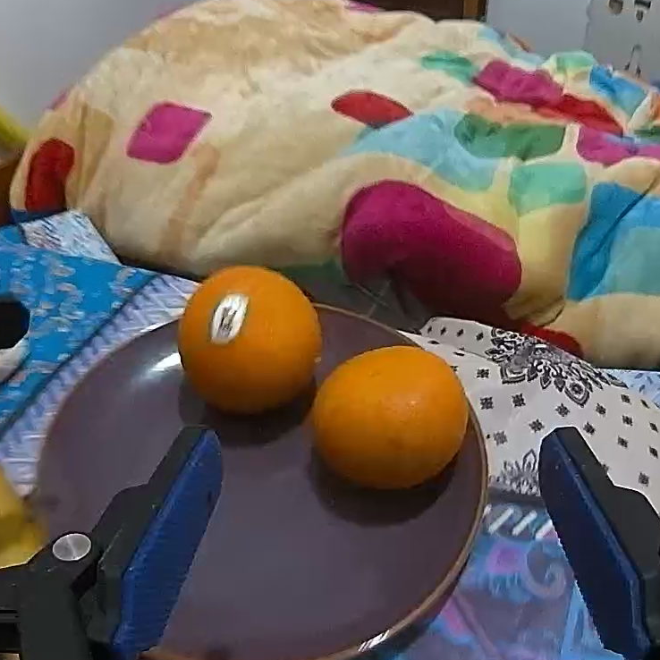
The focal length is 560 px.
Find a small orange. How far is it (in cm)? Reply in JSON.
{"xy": [250, 339], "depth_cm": 23.5}
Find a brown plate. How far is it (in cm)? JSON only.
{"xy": [310, 569], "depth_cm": 19.7}
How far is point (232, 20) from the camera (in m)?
0.71
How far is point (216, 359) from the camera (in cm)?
23.2
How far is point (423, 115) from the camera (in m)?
0.55
